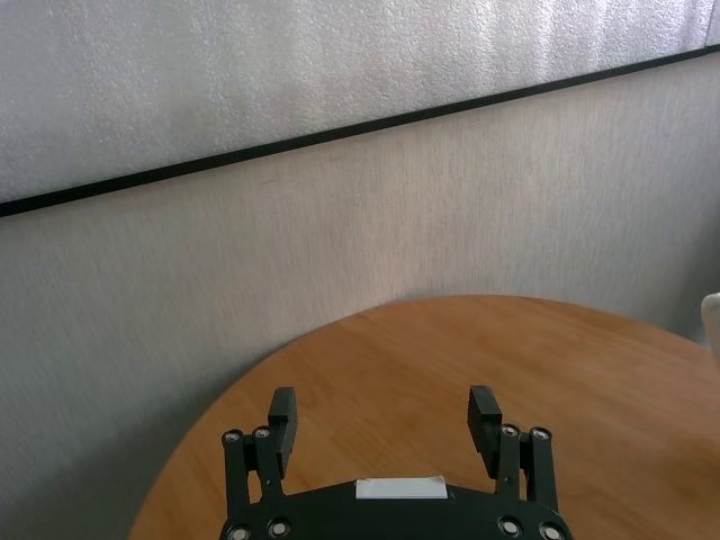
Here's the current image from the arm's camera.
**Give me the range from the camera to the spot at (177, 82). [centimeters] Format: JSON**
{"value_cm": 38.6}

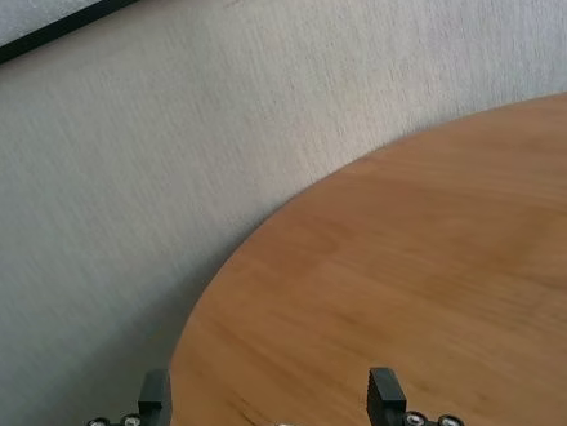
**Give me the range from the camera to the spot at (434, 35). [centimeters] Format: JSON**
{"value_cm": 57.5}

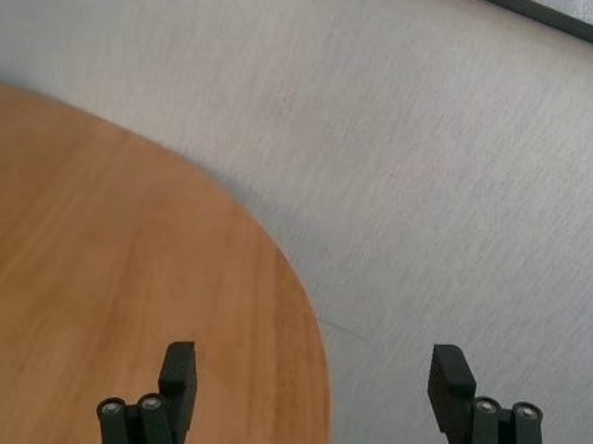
**Give me the range from the camera to the spot at (25, 121). [centimeters] Format: JSON**
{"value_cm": 52.5}

